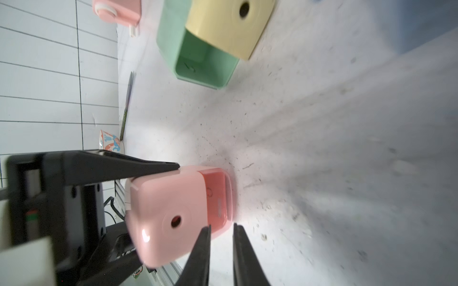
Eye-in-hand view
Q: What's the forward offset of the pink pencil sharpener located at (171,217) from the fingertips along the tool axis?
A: 0.7 in
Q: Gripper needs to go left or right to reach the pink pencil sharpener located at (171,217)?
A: left
